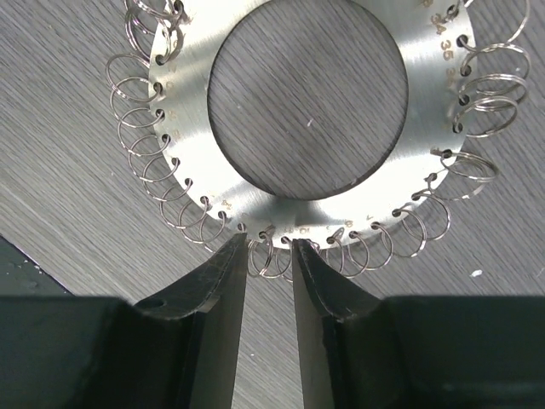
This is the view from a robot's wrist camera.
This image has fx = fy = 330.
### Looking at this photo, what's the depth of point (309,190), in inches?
6.3 inches

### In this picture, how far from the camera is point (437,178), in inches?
5.9 inches

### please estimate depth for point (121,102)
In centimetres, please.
15.4 centimetres

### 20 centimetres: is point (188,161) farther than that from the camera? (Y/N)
N

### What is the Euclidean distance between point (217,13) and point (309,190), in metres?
0.085 metres

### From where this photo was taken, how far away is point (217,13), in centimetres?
13.4 centimetres

